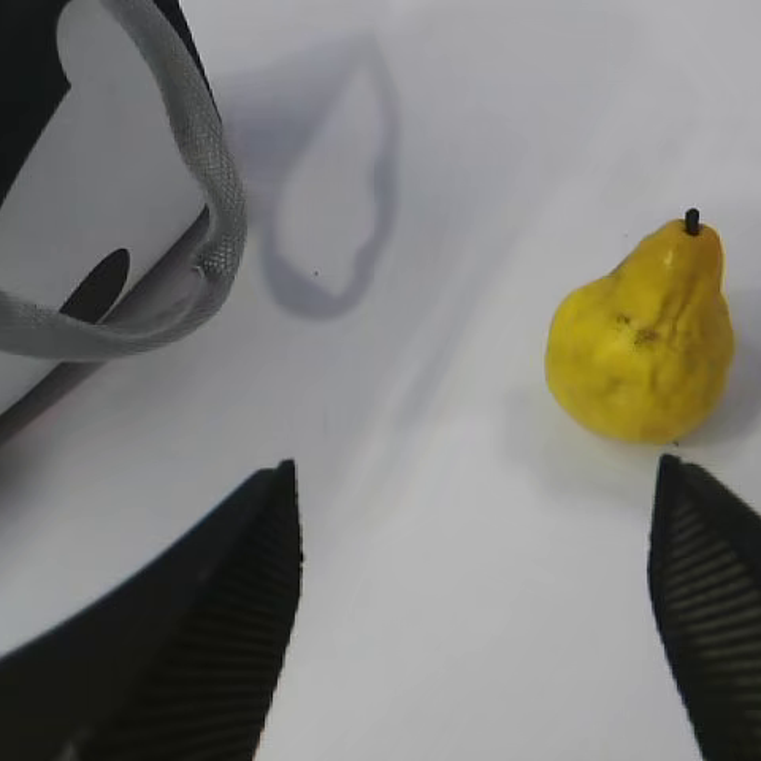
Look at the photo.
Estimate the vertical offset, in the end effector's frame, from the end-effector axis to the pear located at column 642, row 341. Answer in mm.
Move 36 mm down.
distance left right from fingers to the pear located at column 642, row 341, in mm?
Best guess: 63 mm right.
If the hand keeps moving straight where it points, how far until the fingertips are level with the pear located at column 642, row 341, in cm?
14.8 cm from the fingertips.
